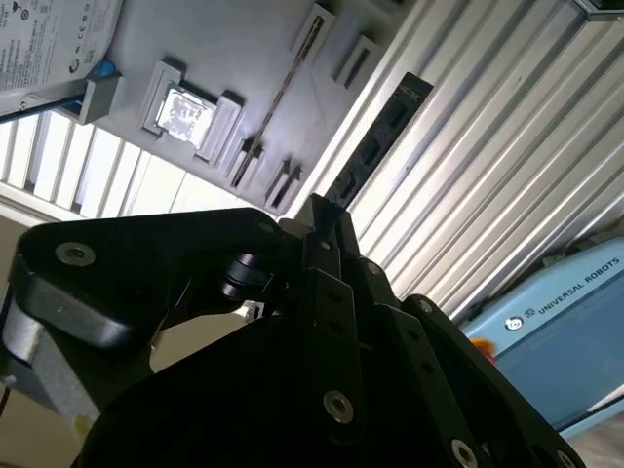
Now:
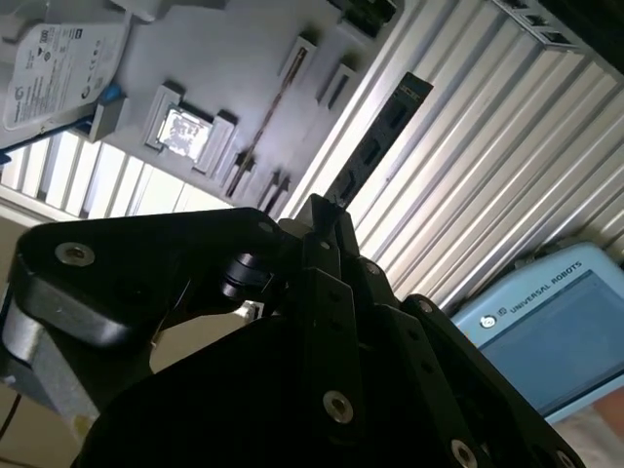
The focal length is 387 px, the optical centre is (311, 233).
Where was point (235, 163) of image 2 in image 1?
[241, 150]
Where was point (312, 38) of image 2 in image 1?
[329, 6]
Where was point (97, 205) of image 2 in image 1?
[89, 196]
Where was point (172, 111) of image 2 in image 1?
[172, 91]
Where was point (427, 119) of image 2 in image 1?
[452, 102]
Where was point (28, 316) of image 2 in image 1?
on the gripper
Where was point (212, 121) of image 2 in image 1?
[216, 102]
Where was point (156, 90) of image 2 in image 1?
[154, 66]
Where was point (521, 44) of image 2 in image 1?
[561, 14]
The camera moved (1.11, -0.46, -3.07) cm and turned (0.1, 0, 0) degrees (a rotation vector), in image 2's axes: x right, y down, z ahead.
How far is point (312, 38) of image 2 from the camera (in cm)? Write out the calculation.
Same point in image 1: (329, 6)
Lens distortion: small
Corrected for the turn = (329, 6) rotated by (-0.1, 0, 0) degrees = (329, 7)
Parallax in y = 7 - 38 = -31 px
Pixels from centre = 7 - 233 = -226 px
Depth = (focal length · move down - pixels from centre · move ahead) / parallax = (387 · (-0.46) - (-226) · (-3.07)) / (-31) = (-178.02 - 693.82) / (-31) = -871.84 / (-31) = 28.1 cm
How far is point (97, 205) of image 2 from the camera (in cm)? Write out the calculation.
Same point in image 1: (89, 196)
Lens distortion: small
Corrected for the turn = (89, 196) rotated by (-0.1, 0, 0) degrees = (89, 197)
Parallax in x = 89 - 97 = -8 px, too small to triangulate
Depth by eye ≈ 36.8 cm
